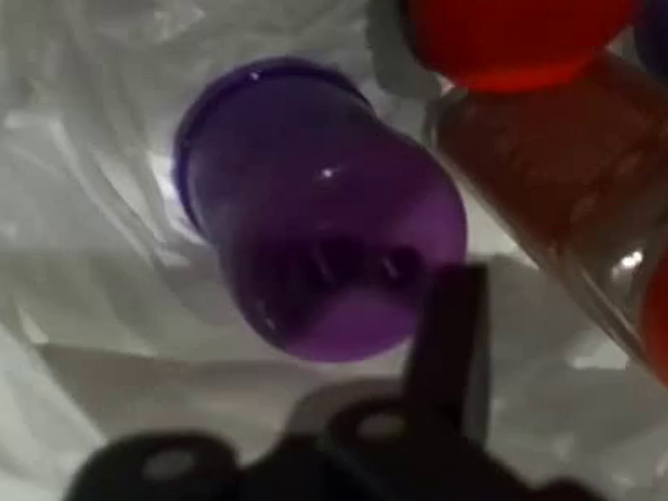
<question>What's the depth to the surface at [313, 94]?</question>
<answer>Roughly 25.0 centimeters.</answer>
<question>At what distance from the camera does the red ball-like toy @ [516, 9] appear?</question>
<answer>22.5 centimeters from the camera.</answer>
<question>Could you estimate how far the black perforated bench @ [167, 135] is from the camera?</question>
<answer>I don't see a black perforated bench.</answer>
